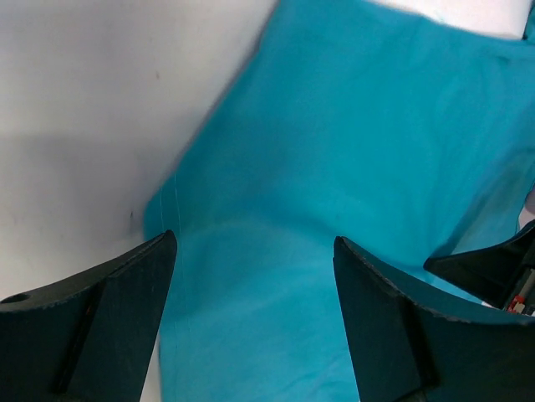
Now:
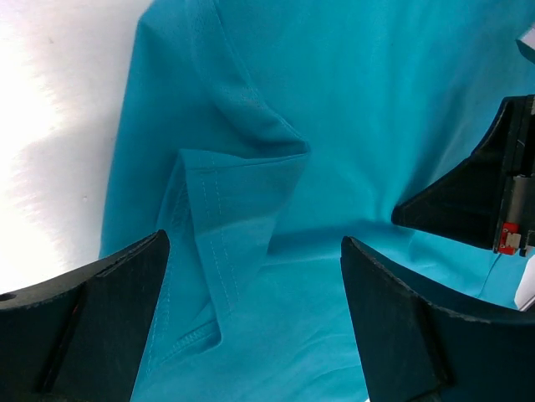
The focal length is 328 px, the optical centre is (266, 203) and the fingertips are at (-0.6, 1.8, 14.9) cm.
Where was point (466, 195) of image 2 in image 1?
[486, 269]
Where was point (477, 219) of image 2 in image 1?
[494, 287]
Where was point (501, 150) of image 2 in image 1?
[524, 249]
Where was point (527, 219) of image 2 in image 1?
[532, 297]
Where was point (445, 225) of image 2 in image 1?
[467, 283]
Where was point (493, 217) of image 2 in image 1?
[507, 289]
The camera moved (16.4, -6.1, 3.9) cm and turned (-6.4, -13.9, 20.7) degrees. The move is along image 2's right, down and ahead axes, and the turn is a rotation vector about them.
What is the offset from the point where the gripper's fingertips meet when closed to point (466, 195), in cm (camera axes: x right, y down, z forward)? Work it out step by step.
In image 1: (486, 269)
Lens distortion: small
With the camera's turn undone = (486, 269) rotated by (6.4, 13.9, -20.7) degrees = (630, 126)
Disparity in x = 630 - 466 = 164 px
Pixels from centre = 630 - 266 = 364 px
Depth = (focal length × move right - pixels from centre × move ahead) / disparity = (328 × 16.4 - 364 × 3.9) / 164 = (5379.2 - 1419.6) / 164 = 3959.6 / 164 = 24.1 cm
Right of the camera ≈ 14.9 cm
Down from the camera ≈ -0.6 cm
Offset = (right, down, depth) - fingertips = (14.9, -0.6, 24.1) - (-0.6, 1.8, 14.9) = (15.5, -2.4, 9.2) cm
Would the fingertips close on that exact spot? no
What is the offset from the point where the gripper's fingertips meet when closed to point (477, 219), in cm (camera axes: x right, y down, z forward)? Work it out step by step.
In image 1: (494, 287)
Lens distortion: small
With the camera's turn undone = (494, 287) rotated by (6.4, 13.9, -20.7) degrees = (648, 143)
Disparity in x = 648 - 477 = 171 px
Pixels from centre = 648 - 266 = 382 px
Depth = (focal length × move right - pixels from centre × move ahead) / disparity = (328 × 16.4 - 382 × 3.9) / 171 = (5379.2 - 1489.8) / 171 = 3889.4 / 171 = 22.7 cm
Right of the camera ≈ 14.8 cm
Down from the camera ≈ 1.2 cm
Offset = (right, down, depth) - fingertips = (14.8, 1.2, 22.7) - (-0.6, 1.8, 14.9) = (15.4, -0.6, 7.8) cm
Would the fingertips close on that exact spot? no
